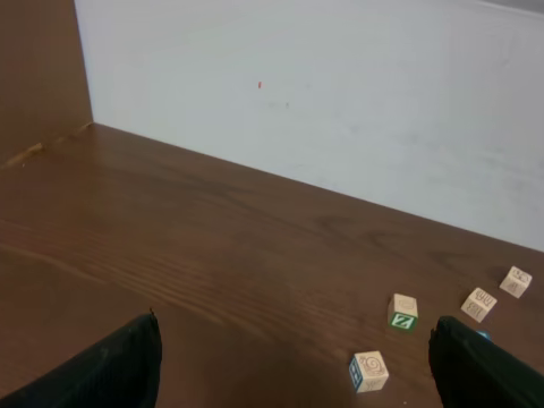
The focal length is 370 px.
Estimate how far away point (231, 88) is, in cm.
64.3
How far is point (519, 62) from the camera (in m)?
0.50
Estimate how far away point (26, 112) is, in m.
0.62
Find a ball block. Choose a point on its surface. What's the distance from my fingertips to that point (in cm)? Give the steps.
Where the fingertips would meet: pixel (294, 334), depth ≈ 9.5 cm
Ball block: pixel (404, 306), depth ≈ 46.7 cm
Ahead = object depth − fingertip depth = 46.7 − 9.5 = 37.2 cm
Right of the fingertips ≈ 13.5 cm
Down from the fingertips ≈ 9.6 cm
Total distance = √(ahead² + right² + down²) = √(37.2² + 13.5² + 9.6²) = 40.7 cm
